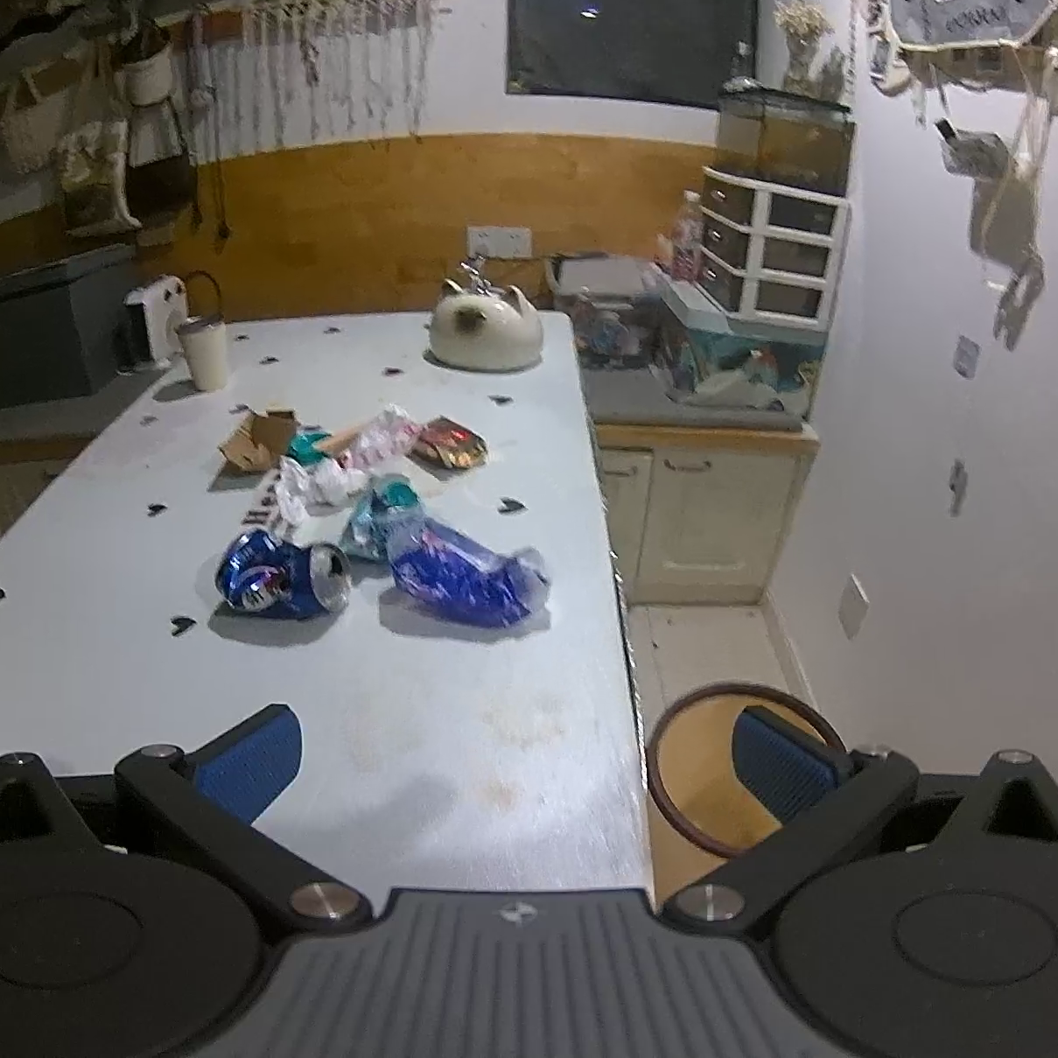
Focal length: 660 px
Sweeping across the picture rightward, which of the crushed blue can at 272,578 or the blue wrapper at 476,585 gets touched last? the blue wrapper
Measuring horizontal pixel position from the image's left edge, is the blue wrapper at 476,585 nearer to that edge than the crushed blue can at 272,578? no
